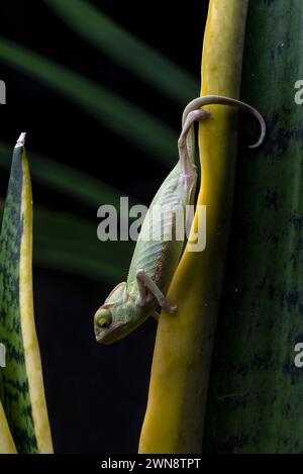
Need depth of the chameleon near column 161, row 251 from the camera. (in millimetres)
348
